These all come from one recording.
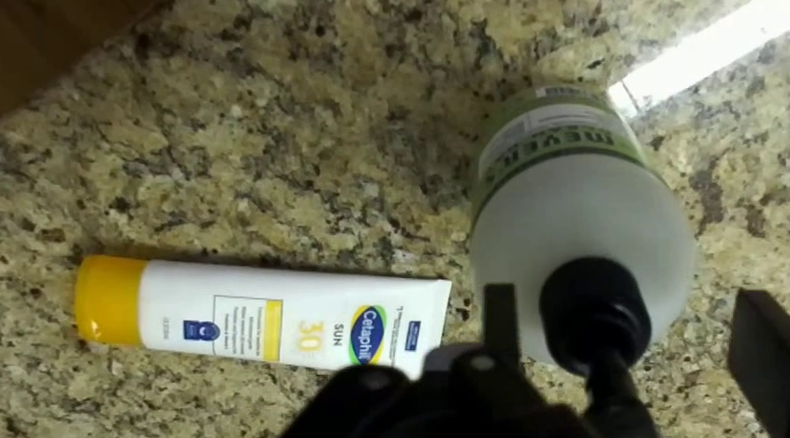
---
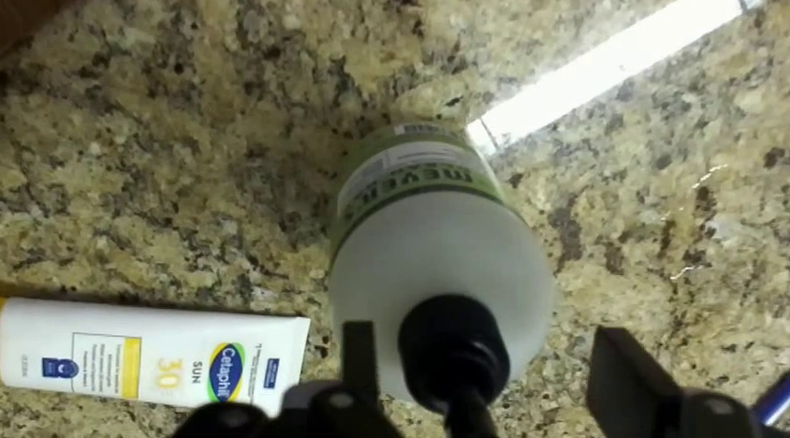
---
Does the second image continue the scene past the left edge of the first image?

No

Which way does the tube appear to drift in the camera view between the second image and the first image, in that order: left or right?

Right

